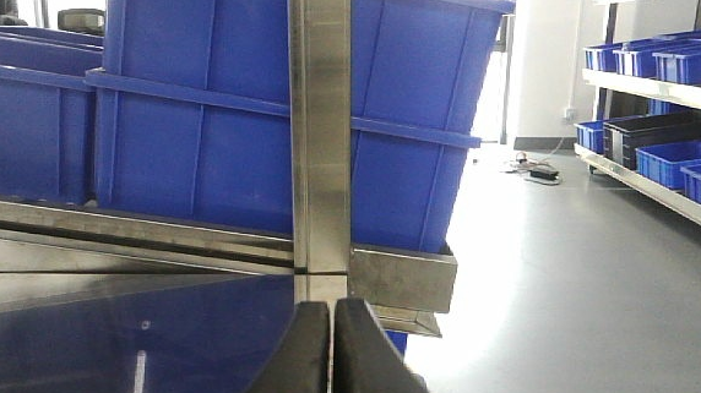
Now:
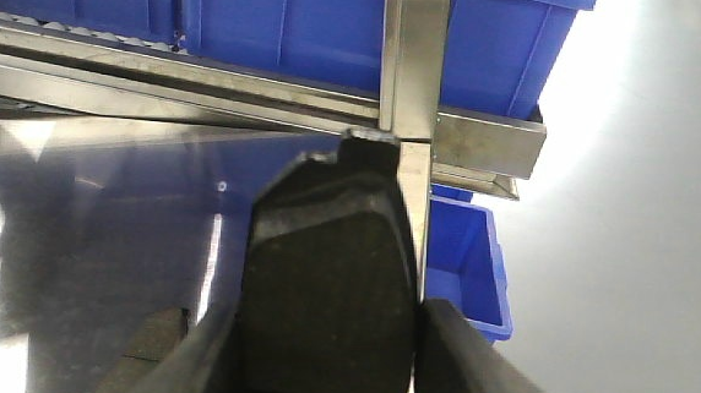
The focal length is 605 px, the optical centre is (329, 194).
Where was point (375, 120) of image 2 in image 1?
[290, 260]
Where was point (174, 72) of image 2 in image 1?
[81, 224]
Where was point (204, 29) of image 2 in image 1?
[115, 185]
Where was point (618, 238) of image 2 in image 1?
out of view
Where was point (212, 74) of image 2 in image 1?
[122, 223]
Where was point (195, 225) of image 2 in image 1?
[91, 362]
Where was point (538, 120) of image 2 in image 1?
[448, 253]
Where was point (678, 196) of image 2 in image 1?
[602, 362]
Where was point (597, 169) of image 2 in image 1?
[521, 341]
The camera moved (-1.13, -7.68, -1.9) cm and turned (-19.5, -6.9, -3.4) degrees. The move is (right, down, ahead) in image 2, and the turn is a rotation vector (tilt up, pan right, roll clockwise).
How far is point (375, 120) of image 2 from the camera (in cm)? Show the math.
Same point in image 1: (290, 260)
Lens distortion: small
Without the rotation = (290, 260) rotated by (19.5, 6.9, 3.4) degrees = (366, 51)
Disparity in y = 51 - 120 = -69 px
Pixels from centre = 51 - 194 = -143 px
Depth = (focal length · move down - pixels from centre · move ahead) / disparity = (605 · (-7.68) - (-143) · (-1.9)) / (-69) = (-4646.4 - 271.7) / (-69) = -4918.1 / (-69) = 71.3 cm
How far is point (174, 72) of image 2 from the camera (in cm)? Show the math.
Same point in image 1: (81, 224)
Lens distortion: small
Without the rotation = (81, 224) rotated by (19.5, 6.9, 3.4) degrees = (159, 3)
Disparity in y = 3 - 72 = -69 px
Pixels from centre = 3 - 194 = -191 px
Depth = (focal length · move down - pixels from centre · move ahead) / disparity = (605 · (-7.68) - (-191) · (-1.9)) / (-69) = (-4646.4 - 362.9) / (-69) = -5009.3 / (-69) = 72.6 cm
